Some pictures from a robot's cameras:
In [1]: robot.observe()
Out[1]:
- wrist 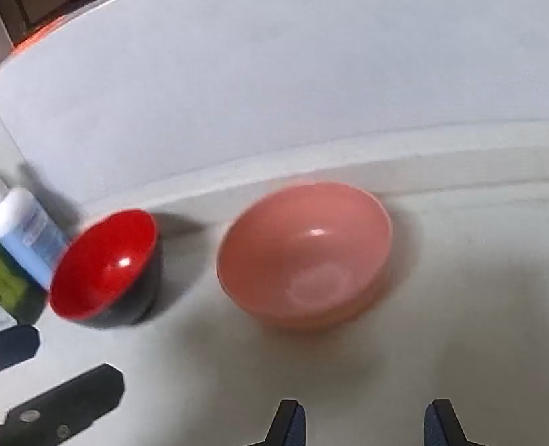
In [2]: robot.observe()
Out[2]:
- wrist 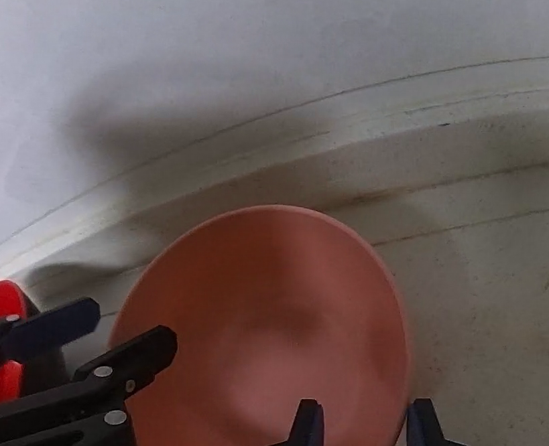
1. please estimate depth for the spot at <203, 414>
17.1 cm.
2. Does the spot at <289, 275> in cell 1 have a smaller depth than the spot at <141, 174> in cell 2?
No.
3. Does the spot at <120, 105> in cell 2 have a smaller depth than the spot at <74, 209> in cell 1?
Yes.
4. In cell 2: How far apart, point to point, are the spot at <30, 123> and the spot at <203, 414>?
17.1 cm.
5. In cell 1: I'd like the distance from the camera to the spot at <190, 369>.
31.1 cm.
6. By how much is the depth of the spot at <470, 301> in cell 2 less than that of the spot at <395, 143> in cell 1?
18.3 cm.
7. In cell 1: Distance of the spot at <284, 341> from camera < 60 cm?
Yes.
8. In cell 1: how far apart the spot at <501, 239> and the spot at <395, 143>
12.5 cm.
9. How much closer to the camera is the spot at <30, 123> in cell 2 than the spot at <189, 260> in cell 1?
21.4 cm.
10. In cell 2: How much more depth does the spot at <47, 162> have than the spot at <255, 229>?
3.4 cm.
